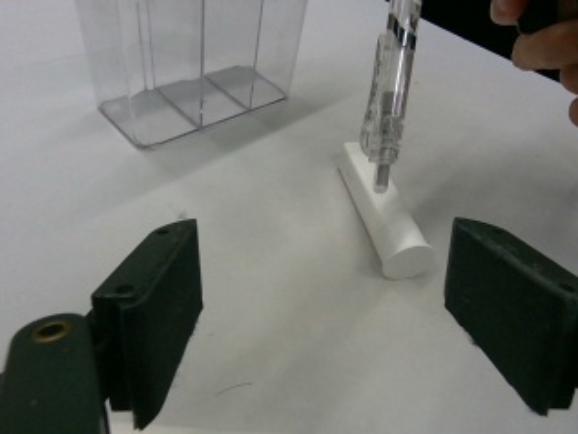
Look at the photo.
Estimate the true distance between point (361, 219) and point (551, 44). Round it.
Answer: 0.12 meters
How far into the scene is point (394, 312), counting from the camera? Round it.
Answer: 0.19 meters
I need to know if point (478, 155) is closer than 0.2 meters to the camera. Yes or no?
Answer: no
